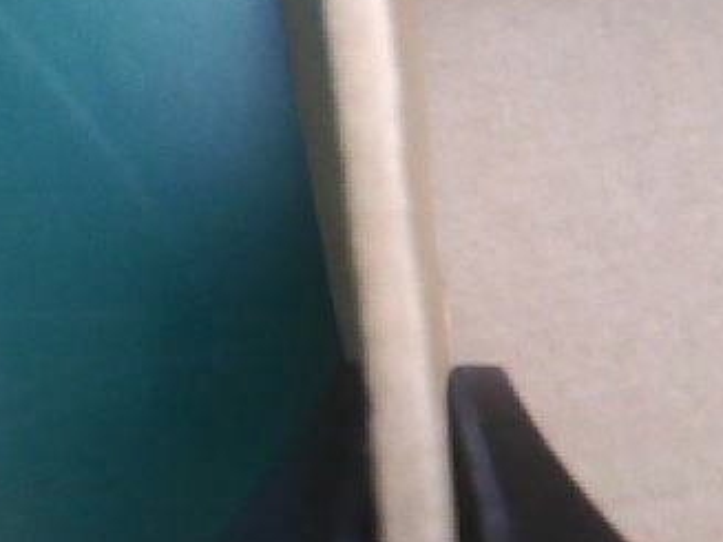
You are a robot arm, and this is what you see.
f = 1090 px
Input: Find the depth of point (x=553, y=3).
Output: 0.161 m.
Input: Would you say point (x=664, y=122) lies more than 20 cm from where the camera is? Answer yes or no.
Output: No.
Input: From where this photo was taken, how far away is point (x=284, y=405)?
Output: 0.174 m.
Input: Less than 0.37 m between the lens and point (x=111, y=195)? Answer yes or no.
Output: Yes.
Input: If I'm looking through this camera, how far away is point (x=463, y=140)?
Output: 0.163 m.
